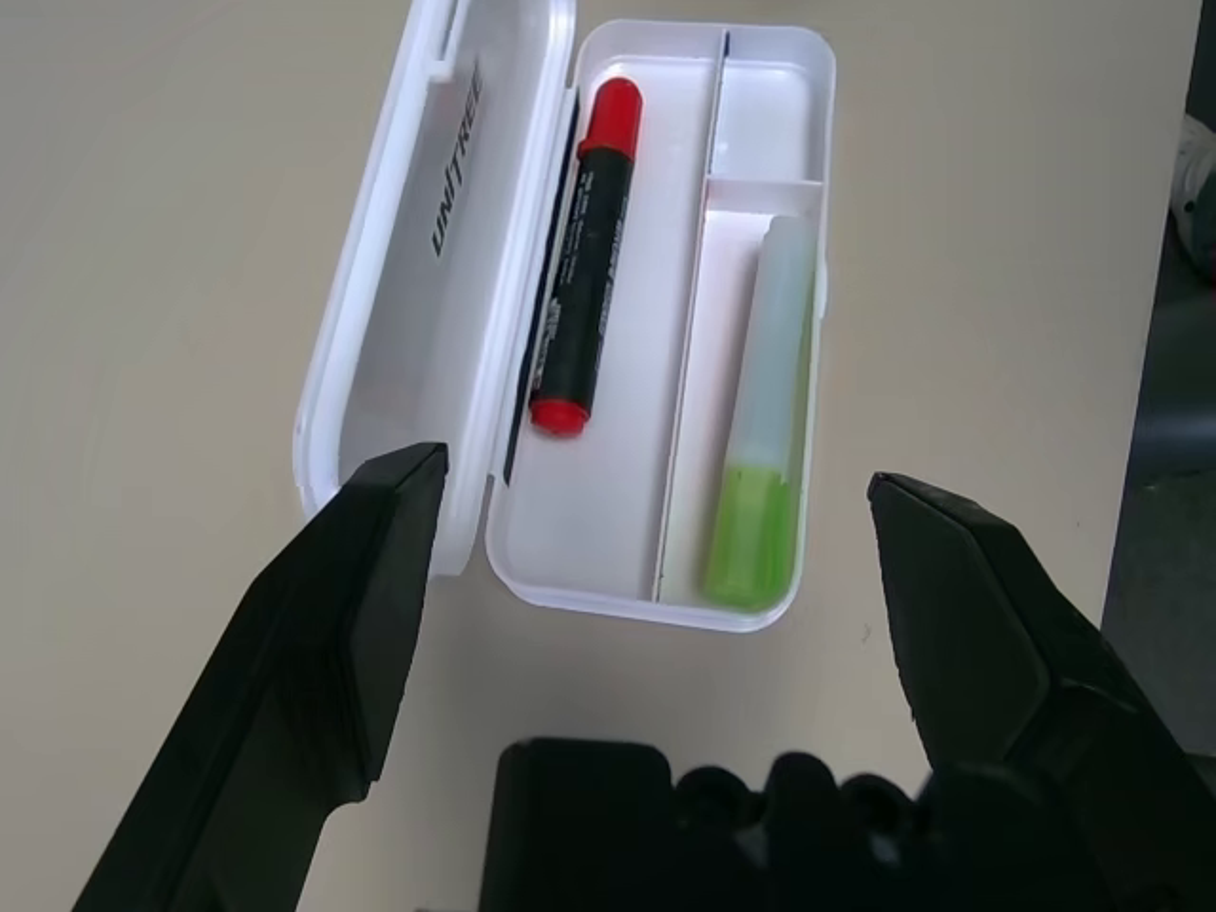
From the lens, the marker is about 23.2 centimetres away.
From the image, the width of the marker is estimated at 1.8 centimetres.
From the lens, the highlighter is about 20.3 centimetres away.
